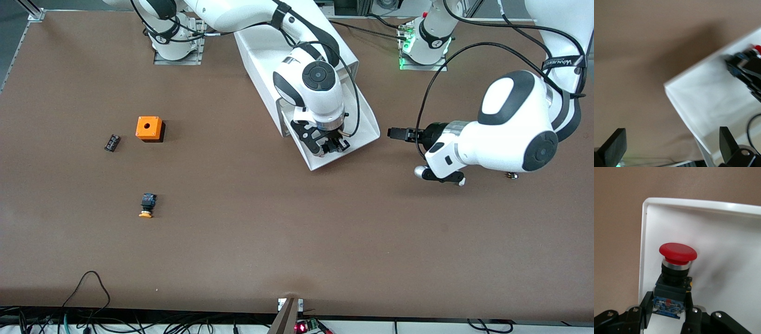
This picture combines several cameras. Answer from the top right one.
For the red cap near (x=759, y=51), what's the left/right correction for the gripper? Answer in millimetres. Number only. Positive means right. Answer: 179
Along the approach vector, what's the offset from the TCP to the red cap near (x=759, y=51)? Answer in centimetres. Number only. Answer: 19.7
